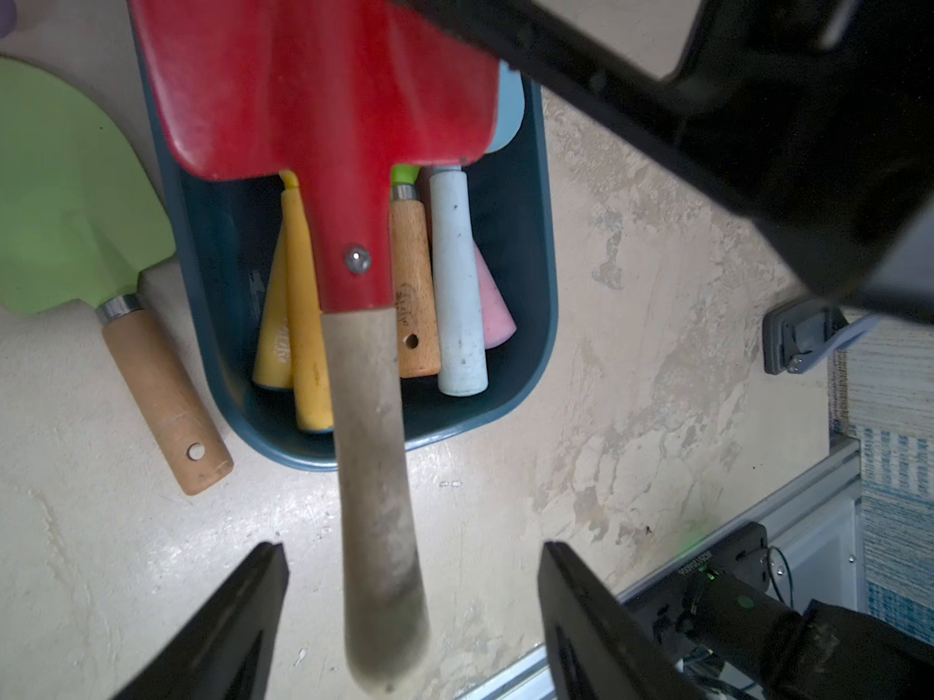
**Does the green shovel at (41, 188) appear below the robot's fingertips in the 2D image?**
no

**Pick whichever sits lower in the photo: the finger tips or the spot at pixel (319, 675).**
the spot at pixel (319, 675)

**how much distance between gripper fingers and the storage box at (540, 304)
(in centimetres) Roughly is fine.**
14 cm

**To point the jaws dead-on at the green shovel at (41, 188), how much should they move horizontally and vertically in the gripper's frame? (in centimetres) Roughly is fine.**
left: 16 cm, up: 7 cm

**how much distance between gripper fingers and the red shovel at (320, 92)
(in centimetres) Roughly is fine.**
10 cm

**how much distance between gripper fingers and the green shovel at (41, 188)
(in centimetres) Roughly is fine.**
21 cm

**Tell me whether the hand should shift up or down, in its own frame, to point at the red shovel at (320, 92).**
up

